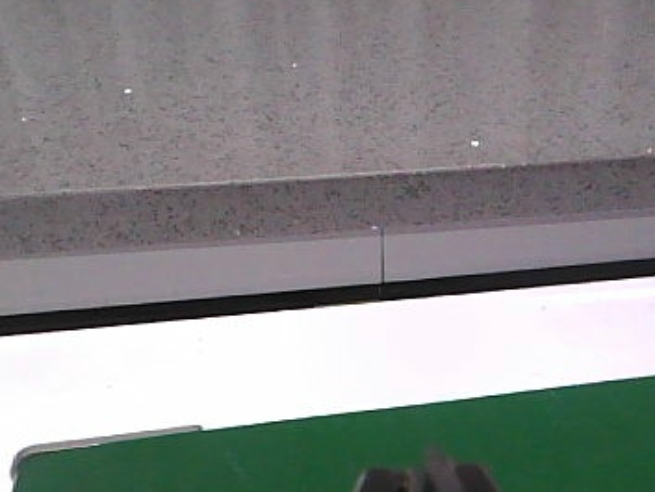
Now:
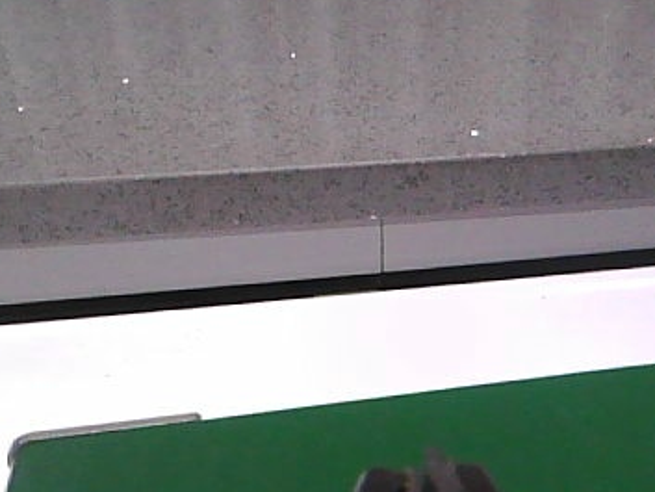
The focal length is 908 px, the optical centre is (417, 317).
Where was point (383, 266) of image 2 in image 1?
[383, 276]
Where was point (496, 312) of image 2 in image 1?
[496, 322]
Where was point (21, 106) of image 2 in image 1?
[24, 117]
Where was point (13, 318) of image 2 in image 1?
[15, 328]
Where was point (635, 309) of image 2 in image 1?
[635, 319]
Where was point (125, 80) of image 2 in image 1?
[127, 90]
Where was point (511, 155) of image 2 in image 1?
[511, 165]
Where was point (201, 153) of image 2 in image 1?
[202, 164]
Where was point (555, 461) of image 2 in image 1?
[555, 474]
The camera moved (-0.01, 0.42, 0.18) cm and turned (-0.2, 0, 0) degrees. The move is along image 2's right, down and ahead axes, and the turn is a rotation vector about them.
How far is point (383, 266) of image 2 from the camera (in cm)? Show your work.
Match in image 1: (383, 276)
Lens distortion: small
Corrected for the turn = (383, 276) rotated by (0.2, 0, 0) degrees = (383, 273)
Parallax in y = 273 - 266 = 7 px, too small to triangulate
Estimated depth ≈ 60.7 cm
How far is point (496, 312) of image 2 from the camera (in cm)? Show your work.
Match in image 1: (496, 322)
Lens distortion: small
Corrected for the turn = (496, 322) rotated by (0.2, 0, 0) degrees = (496, 319)
Parallax in y = 319 - 312 = 7 px, too small to triangulate
Estimated depth ≈ 58.7 cm
